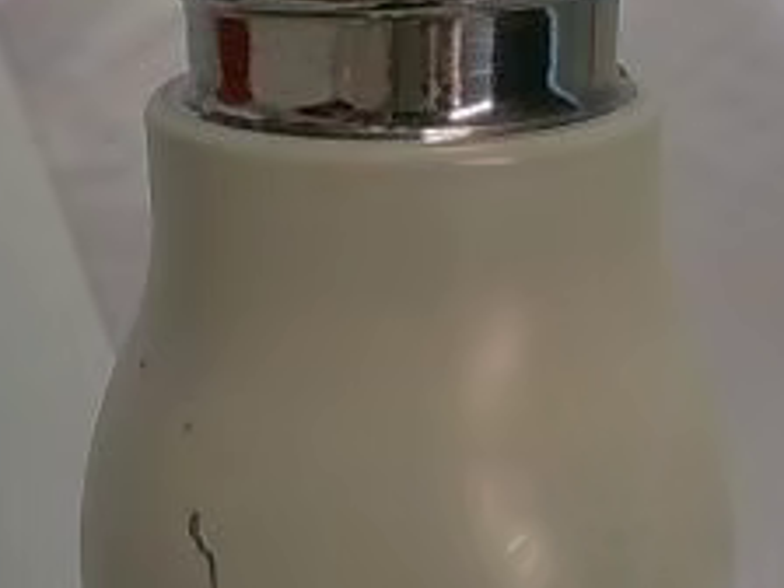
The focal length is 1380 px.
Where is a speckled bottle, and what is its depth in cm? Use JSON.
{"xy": [400, 530], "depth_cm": 12.1}
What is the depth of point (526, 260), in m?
0.12
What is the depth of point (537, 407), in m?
0.12
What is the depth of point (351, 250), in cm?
11.7
